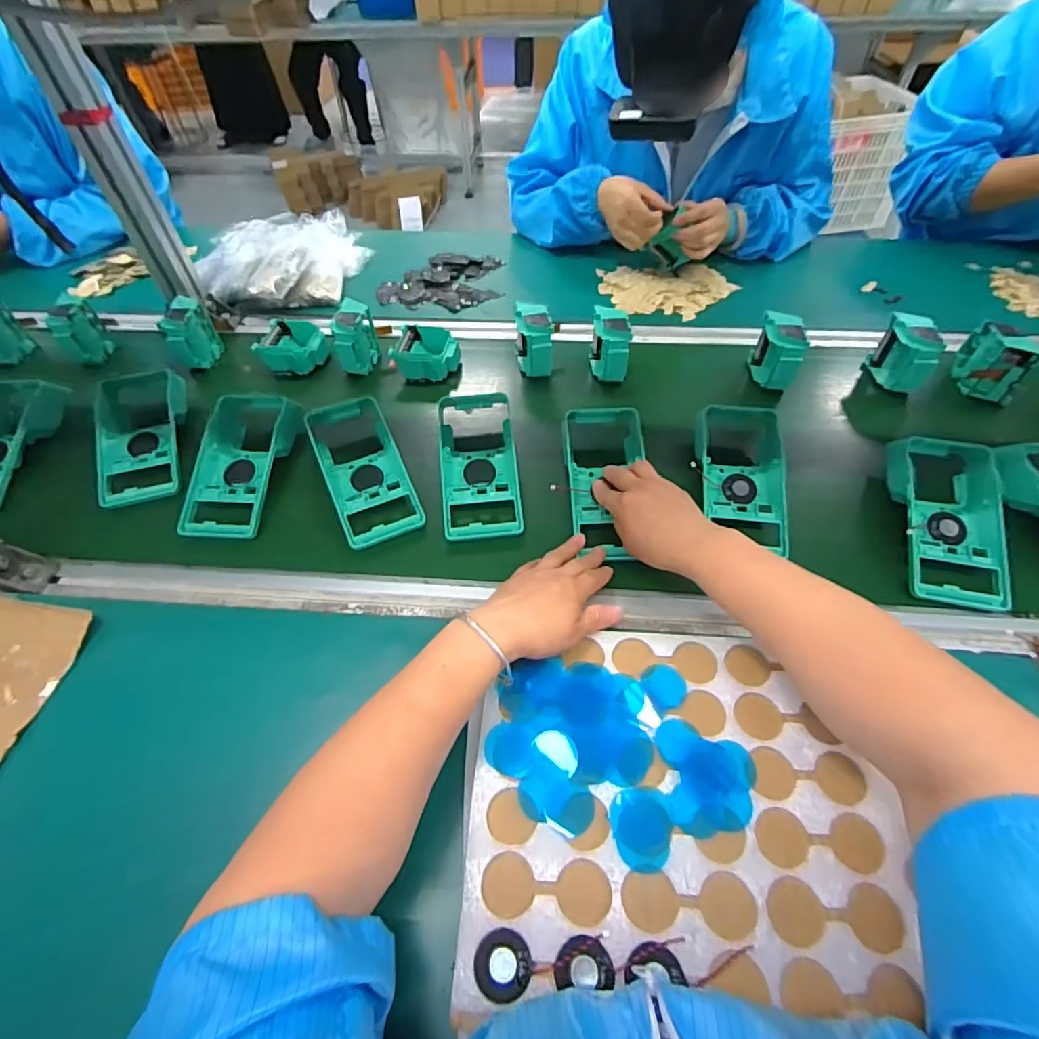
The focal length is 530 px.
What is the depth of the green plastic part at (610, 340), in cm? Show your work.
Edges: (613, 307), (606, 384)
Real span: about 9.8 cm
Apparent span = sqrt((613 - 606)^2 + (384 - 307)^2) = 77 px
Depth = focal length * real span / apparent span = 530 * 9.8 / 77 = 67.5 cm
